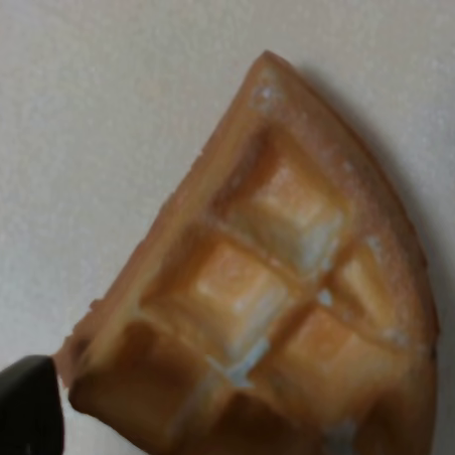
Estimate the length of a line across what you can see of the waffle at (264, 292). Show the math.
True span ≈ 6.7 cm
Endpoints: (156, 218), (434, 407)
Span in the image = sqrt((434 - 156)^2 + (407 - 218)^2) = 336 px
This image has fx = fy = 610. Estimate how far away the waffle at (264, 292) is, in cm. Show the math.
Depth = focal length * true span / span in the image = 610 * 6.7 / 336 = 12.2 cm
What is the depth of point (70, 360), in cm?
13.0
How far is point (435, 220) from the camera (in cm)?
14.8
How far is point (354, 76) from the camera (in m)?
0.140
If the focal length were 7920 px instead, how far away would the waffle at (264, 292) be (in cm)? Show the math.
Depth = focal length * true span / span in the image = 7920 * 6.7 / 336 = 157.9 cm
